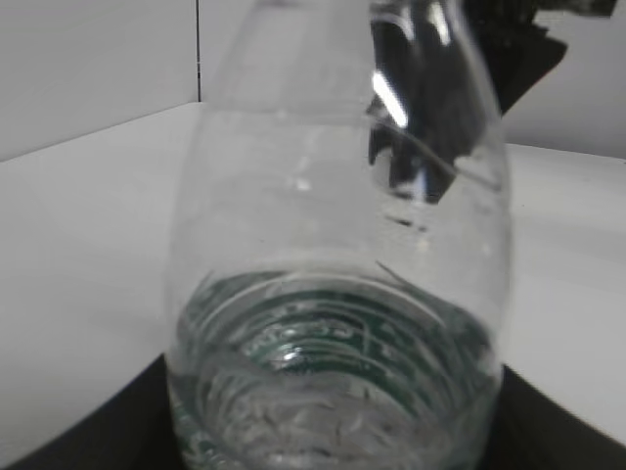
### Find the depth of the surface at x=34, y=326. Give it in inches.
9.2 inches, roughly.

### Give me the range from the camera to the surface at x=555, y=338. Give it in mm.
Looks like 265 millimeters.

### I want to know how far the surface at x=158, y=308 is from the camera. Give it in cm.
Looks like 26.2 centimeters.

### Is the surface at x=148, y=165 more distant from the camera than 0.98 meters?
No

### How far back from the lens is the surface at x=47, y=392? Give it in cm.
Its depth is about 19.5 centimeters.

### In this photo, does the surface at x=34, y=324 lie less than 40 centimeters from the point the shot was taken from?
Yes

